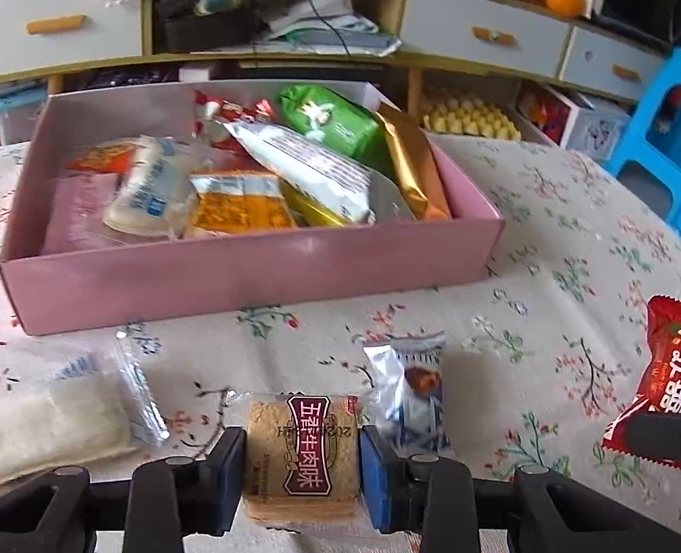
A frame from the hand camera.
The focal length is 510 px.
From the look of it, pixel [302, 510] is 0.127m from the camera.
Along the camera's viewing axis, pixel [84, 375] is 0.172m out.
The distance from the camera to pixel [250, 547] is 0.153m.
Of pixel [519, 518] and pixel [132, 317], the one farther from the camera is pixel [132, 317].
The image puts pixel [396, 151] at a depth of 0.300m.
